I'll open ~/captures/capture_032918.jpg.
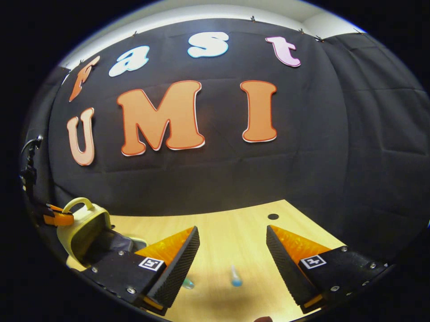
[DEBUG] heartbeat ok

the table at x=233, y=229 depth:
545 mm
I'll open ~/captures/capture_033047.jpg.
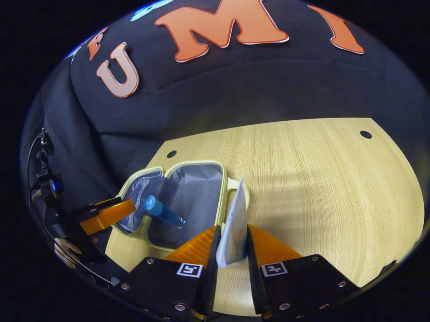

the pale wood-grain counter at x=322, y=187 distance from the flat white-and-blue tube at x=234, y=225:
327 mm
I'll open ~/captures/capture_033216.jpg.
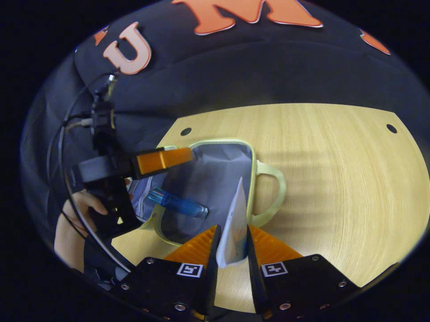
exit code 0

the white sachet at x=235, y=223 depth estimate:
110 mm
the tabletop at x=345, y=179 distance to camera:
242 mm
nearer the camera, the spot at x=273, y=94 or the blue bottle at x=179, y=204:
the blue bottle at x=179, y=204
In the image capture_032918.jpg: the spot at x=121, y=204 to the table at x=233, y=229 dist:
593 mm
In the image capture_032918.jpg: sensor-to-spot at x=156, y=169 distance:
589 mm
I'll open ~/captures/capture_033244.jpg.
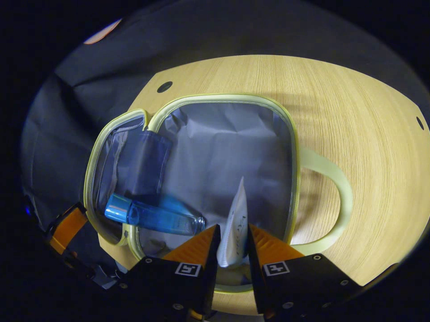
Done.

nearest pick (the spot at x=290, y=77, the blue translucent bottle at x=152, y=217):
the blue translucent bottle at x=152, y=217
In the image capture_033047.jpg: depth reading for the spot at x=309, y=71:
313 mm
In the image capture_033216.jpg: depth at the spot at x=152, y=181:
461 mm
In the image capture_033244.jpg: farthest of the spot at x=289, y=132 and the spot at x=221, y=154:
the spot at x=221, y=154
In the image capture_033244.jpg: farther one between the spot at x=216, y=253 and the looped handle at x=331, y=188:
the looped handle at x=331, y=188
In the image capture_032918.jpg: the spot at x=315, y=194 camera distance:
664 mm
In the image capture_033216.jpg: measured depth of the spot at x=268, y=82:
405 mm
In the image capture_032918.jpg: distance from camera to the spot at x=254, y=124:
575 mm
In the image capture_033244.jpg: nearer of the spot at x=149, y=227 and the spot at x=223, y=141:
the spot at x=149, y=227
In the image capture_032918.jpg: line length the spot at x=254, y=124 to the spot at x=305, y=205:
661 mm
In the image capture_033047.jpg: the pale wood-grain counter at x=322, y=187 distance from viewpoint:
295 mm
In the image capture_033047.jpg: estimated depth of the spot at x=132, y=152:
845 mm
